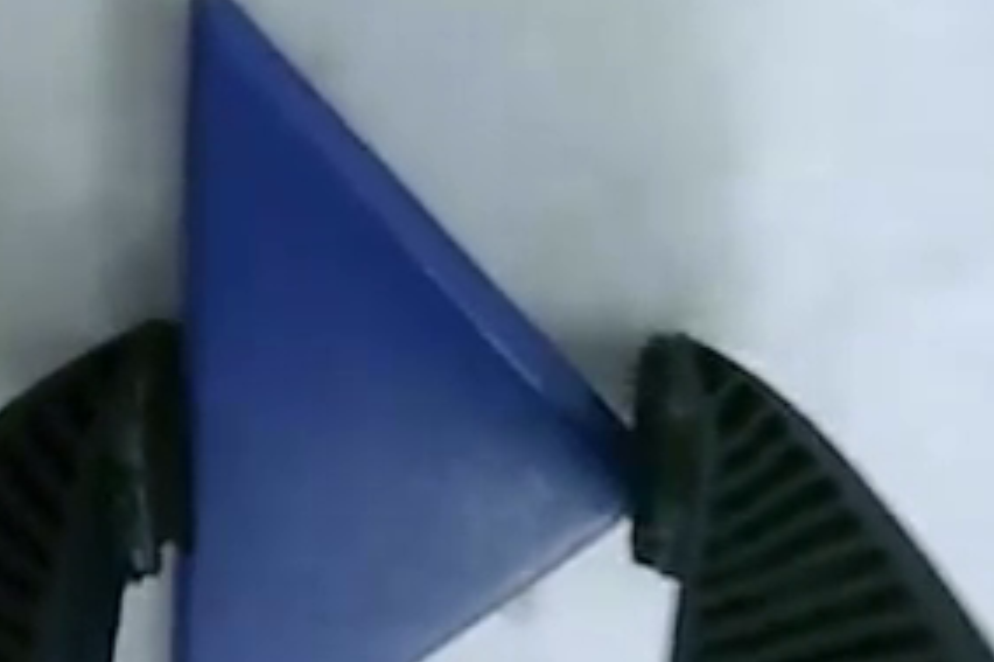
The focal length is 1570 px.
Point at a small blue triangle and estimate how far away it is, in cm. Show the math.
Pixel: (348, 394)
Edges: (185, 404), (609, 413)
Size in pixels = sqrt((609 - 185)^2 + (413 - 404)^2) = 424 px
True size ≈ 3.1 cm
Distance from the camera = focal length * true size / size in pixels = 1570 * 3.1 / 424 = 11.5 cm
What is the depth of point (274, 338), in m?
0.111
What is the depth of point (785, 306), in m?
0.117
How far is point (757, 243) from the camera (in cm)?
11.5
